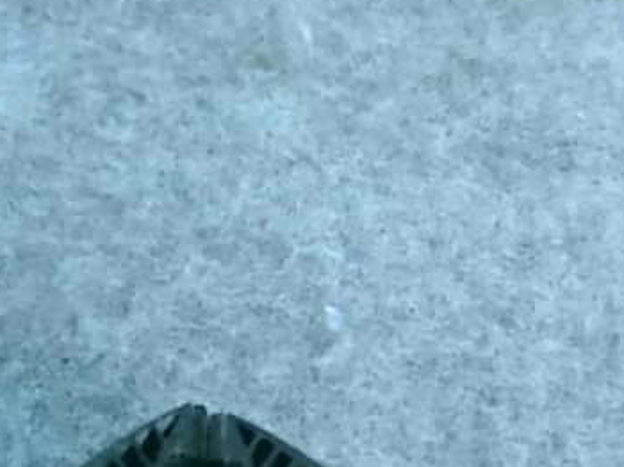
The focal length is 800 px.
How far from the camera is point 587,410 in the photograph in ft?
0.563

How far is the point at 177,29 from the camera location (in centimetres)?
18.1

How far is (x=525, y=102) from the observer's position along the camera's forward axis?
0.196m

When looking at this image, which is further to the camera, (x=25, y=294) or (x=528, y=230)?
(x=528, y=230)

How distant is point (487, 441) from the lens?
164 millimetres

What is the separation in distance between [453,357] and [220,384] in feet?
0.163

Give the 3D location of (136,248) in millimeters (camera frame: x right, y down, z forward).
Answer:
(-35, 3, 161)

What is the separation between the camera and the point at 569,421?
170mm

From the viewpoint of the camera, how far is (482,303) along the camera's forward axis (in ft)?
0.573

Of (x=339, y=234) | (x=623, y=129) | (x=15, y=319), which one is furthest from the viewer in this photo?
(x=623, y=129)

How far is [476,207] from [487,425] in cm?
4.8

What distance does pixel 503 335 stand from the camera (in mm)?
173

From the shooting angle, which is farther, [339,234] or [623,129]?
[623,129]

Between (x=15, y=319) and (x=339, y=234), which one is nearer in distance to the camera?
(x=15, y=319)

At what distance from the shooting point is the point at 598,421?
171 mm

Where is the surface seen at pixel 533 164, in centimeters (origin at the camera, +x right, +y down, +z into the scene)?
(5.1, -1.6, 19.0)

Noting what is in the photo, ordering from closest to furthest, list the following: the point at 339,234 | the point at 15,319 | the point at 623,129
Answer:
the point at 15,319, the point at 339,234, the point at 623,129

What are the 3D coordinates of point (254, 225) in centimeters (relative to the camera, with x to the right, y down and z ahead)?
(-1.2, -0.2, 16.9)

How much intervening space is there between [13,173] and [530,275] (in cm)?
11.2

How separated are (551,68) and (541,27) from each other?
0.038 ft

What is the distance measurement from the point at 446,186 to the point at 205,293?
2.38 inches

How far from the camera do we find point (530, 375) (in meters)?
0.172

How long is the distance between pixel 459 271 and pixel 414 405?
0.032m
